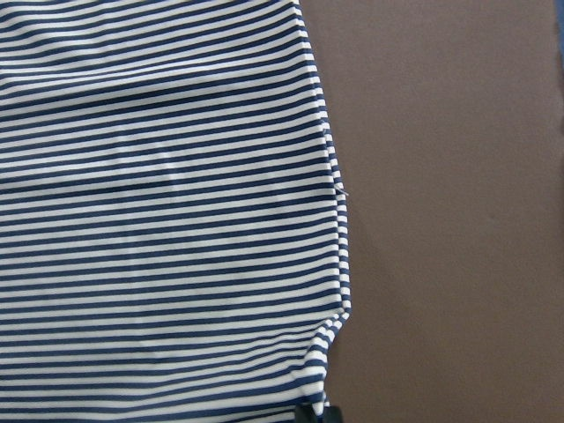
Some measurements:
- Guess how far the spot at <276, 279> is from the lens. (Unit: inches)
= 8.3
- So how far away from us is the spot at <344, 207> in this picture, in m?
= 0.211
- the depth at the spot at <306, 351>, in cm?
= 18.9
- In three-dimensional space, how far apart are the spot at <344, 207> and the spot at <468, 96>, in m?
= 0.085
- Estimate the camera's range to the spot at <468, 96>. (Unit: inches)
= 8.2
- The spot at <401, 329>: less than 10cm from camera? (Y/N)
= N
